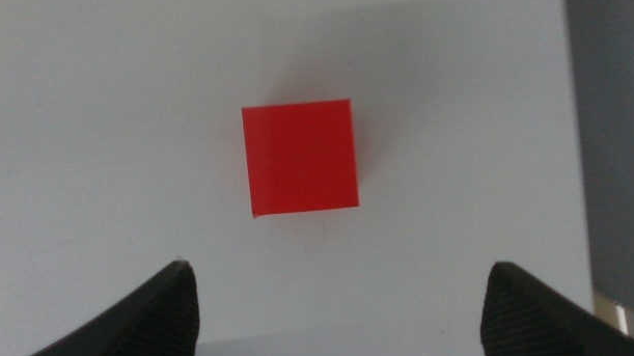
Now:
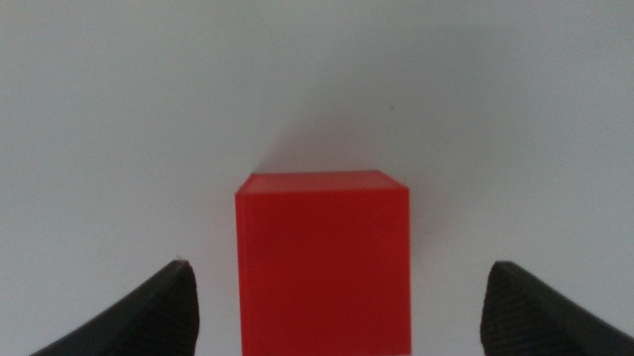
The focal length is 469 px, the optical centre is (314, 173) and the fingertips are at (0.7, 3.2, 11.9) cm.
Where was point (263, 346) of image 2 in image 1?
[265, 202]
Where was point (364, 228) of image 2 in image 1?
[324, 128]
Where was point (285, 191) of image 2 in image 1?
[273, 106]
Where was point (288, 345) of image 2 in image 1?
[282, 203]
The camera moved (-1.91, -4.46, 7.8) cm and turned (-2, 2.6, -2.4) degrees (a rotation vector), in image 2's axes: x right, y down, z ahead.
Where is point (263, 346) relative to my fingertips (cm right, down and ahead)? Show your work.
Same point in image 1: (265, 202)
Lens distortion: small
Without the rotation = (265, 202) rotated by (2, -2.6, 2.4) degrees = (243, 183)
Disparity in y = 183 - 346 = -163 px
Pixels from centre = 183 - 173 = 10 px
Depth = (focal length * move down - pixels from centre * move ahead) / disparity = (469 * (-4.46) - 10 * 7.8) / (-163) = (-2091.74 - 78) / (-163) = -2169.74 / (-163) = 13.3 cm
Right of the camera = (x - centre x) * depth / focal length = (263 - 314) * 13.3 / 469 = -1.4 cm
Down from the camera = (y - centre y) * depth / focal length = (346 - 173) * 13.3 / 469 = 4.9 cm
From the fingertips = (right, down, depth) - fingertips = (-1.4, 4.9, 13.3) - (0.7, 3.2, 11.9) = (-2.1, 1.7, 1.4) cm
Between the fingers? no
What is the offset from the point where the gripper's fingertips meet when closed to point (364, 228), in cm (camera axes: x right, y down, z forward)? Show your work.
Same point in image 1: (324, 128)
Lens distortion: small
Without the rotation = (324, 128) rotated by (2, -2.6, 2.4) degrees = (305, 111)
Disparity in y = 111 - 228 = -117 px
Pixels from centre = 111 - 173 = -62 px
Depth = (focal length * move down - pixels from centre * move ahead) / disparity = (469 * (-4.46) - (-62) * 7.8) / (-117) = (-2091.74 - (-483.6)) / (-117) = -1608.14 / (-117) = 13.7 cm
Right of the camera = (x - centre x) * depth / focal length = (364 - 314) * 13.7 / 469 = 1.5 cm
Down from the camera = (y - centre y) * depth / focal length = (228 - 173) * 13.7 / 469 = 1.6 cm
From the fingertips = (right, down, depth) - fingertips = (1.5, 1.6, 13.7) - (0.7, 3.2, 11.9) = (0.8, -1.6, 1.8) cm
Between the fingers? no
